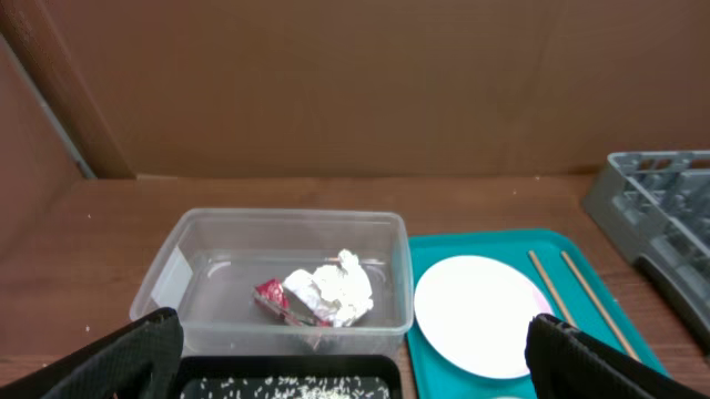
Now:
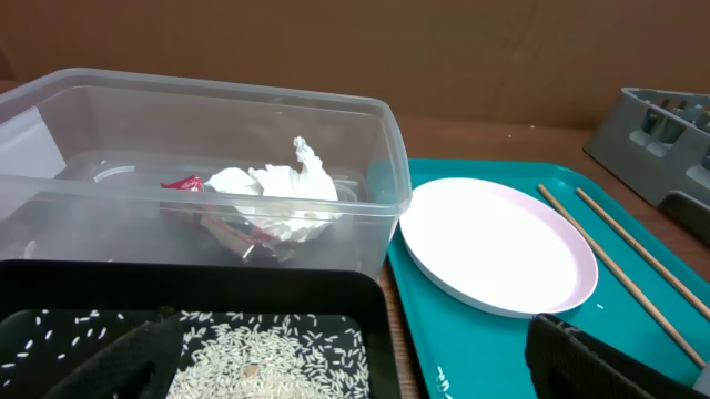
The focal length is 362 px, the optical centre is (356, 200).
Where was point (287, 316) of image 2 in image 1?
[342, 379]
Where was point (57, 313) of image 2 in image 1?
[211, 381]
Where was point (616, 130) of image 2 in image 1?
[603, 191]
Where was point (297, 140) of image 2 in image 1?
[341, 254]
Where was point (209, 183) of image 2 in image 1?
[284, 284]
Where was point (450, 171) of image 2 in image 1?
[458, 243]
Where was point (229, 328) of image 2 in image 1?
[308, 389]
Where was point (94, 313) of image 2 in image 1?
[231, 380]
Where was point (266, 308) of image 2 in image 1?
[329, 373]
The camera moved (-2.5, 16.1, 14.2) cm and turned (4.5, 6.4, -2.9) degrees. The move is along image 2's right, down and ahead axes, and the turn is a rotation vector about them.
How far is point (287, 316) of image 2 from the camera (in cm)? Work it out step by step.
In image 1: (342, 379)
Lens distortion: small
Without the rotation = (342, 379) rotated by (-4.5, -6.4, 2.9) degrees = (289, 416)
Shift in y = 416 - 316 = 100 px
Pixels from centre = 416 - 200 = 216 px
Depth = (focal length * move down - pixels from centre * move ahead) / shift = (362 * 16.1 - 216 * 14.2) / 100 = (5828.2 - 3067.2) / 100 = 2761 / 100 = 27.6 cm
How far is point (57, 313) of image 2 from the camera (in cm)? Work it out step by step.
In image 1: (211, 381)
Lens distortion: small
Without the rotation = (211, 381) rotated by (-4.5, -6.4, 2.9) degrees = (143, 420)
Shift in y = 420 - 313 = 107 px
Pixels from centre = 420 - 200 = 220 px
Depth = (focal length * move down - pixels from centre * move ahead) / shift = (362 * 16.1 - 220 * 14.2) / 107 = (5828.2 - 3124) / 107 = 2704.2 / 107 = 25.3 cm
